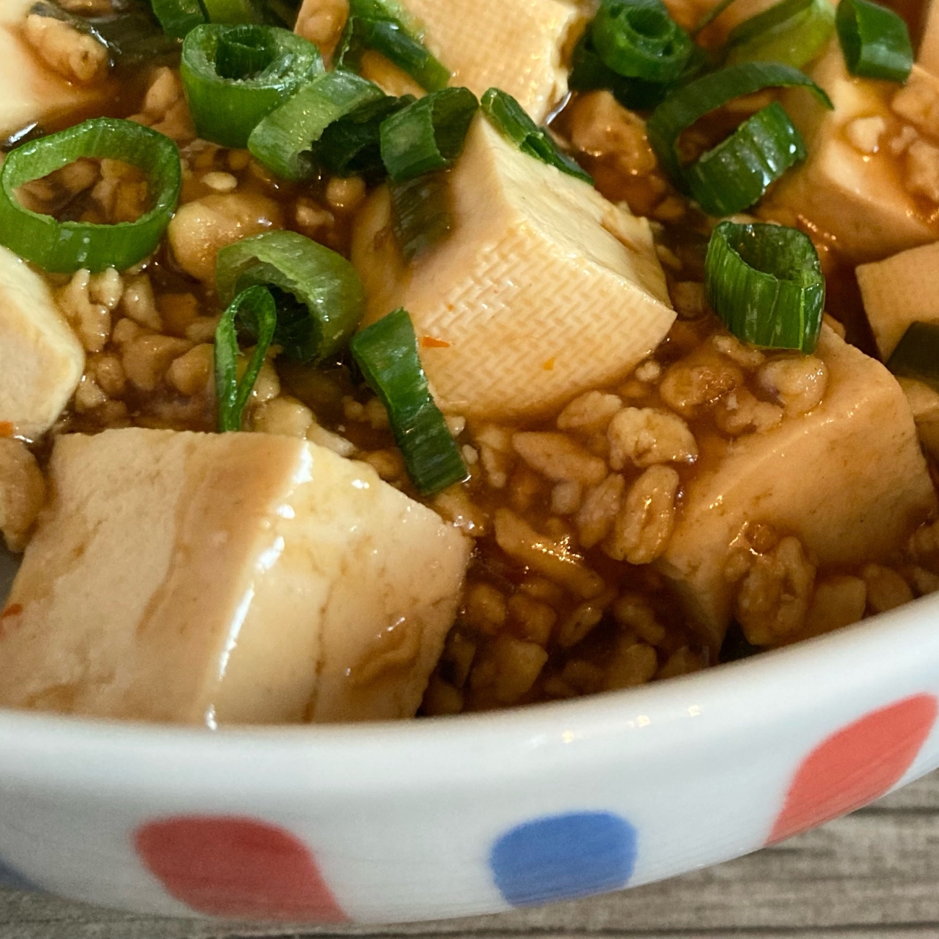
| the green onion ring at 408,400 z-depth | 6.3 in |
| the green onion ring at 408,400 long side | 0.6 in |
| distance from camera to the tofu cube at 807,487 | 6.5 in |
